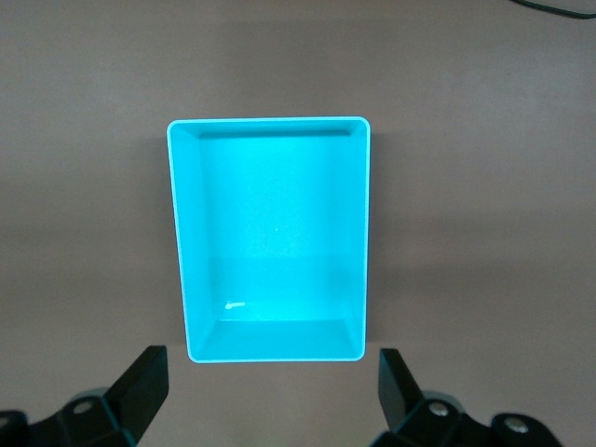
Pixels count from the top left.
From the fingertips, the distance to the turquoise bin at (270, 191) comes to 0.38 m.
